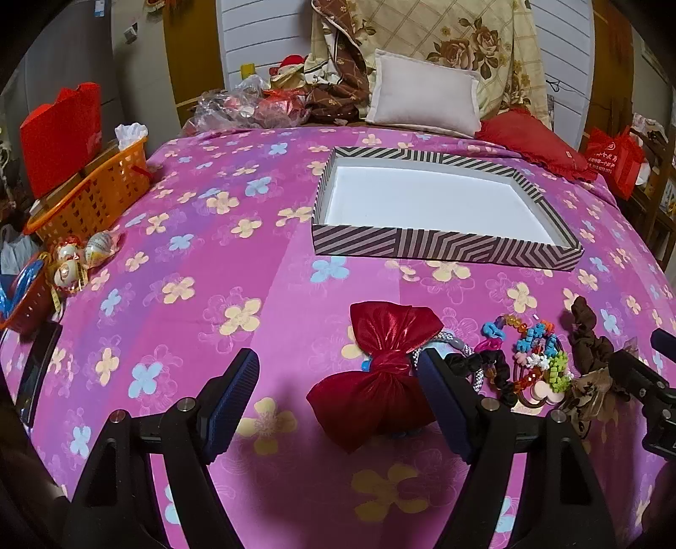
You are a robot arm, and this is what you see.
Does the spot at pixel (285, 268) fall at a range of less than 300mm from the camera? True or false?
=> true
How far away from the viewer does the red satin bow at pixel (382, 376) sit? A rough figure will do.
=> Around 149mm.
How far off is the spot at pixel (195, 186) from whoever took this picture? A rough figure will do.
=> The spot at pixel (195, 186) sits about 408mm away.
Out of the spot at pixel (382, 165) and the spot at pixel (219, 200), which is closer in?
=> The spot at pixel (219, 200) sits closer.
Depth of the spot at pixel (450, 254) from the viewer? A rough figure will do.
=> It's about 240mm away.
